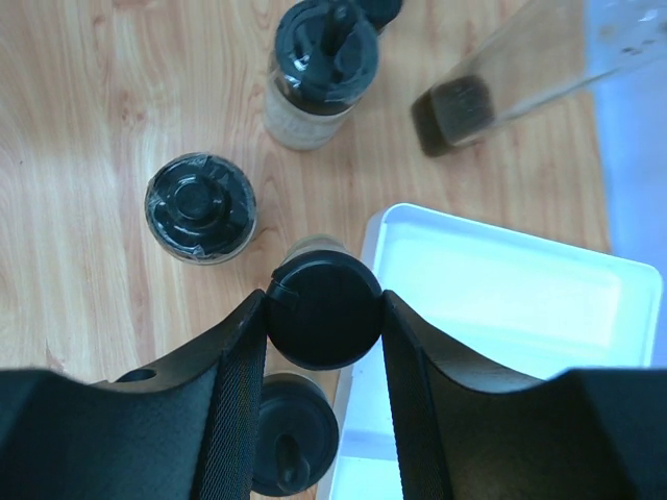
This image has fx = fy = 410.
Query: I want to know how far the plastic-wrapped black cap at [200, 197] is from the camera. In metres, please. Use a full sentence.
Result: Seen from the camera, the plastic-wrapped black cap at [200, 197] lies at a depth of 0.179 metres.
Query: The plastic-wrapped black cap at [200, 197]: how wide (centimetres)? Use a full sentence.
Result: The width of the plastic-wrapped black cap at [200, 197] is 5.7 centimetres.
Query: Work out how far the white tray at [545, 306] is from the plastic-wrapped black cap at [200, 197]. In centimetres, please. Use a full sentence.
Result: Measured point to point, the white tray at [545, 306] and the plastic-wrapped black cap at [200, 197] are 33.6 centimetres apart.
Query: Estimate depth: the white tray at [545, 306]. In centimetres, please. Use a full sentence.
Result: The white tray at [545, 306] has a depth from the camera of 37.7 centimetres.
